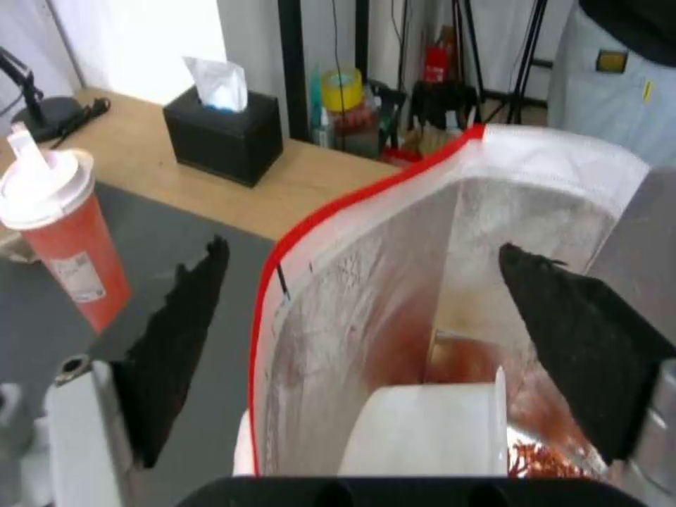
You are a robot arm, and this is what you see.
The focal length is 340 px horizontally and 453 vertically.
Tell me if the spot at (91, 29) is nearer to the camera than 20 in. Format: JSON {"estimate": false}
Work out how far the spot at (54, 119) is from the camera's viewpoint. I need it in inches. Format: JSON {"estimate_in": 31.3}
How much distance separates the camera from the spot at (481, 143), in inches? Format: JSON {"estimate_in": 8.5}
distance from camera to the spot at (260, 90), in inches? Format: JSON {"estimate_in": 35.0}
